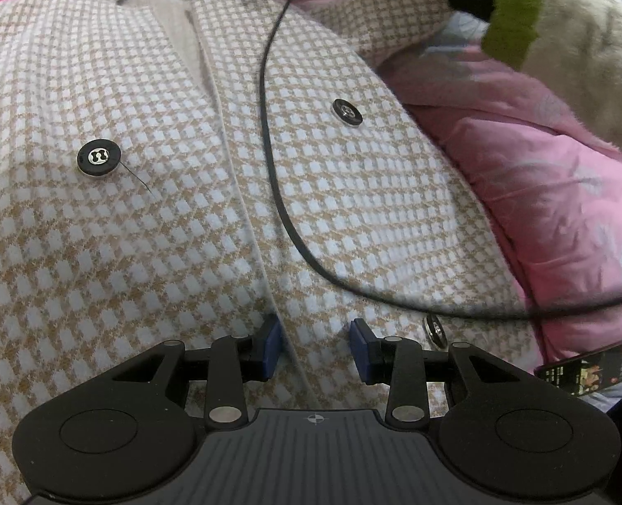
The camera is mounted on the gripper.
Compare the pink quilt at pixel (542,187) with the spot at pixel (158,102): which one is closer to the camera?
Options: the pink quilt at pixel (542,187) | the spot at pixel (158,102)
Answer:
the spot at pixel (158,102)
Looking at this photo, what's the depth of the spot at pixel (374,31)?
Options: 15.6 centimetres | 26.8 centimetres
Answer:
26.8 centimetres
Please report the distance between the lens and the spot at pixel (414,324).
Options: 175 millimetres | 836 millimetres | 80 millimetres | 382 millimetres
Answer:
175 millimetres
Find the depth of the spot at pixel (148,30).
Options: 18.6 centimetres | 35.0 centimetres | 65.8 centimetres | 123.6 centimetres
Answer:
18.6 centimetres
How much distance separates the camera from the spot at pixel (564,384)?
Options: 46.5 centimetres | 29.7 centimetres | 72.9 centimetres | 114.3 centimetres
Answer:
29.7 centimetres
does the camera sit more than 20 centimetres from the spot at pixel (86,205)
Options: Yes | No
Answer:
No
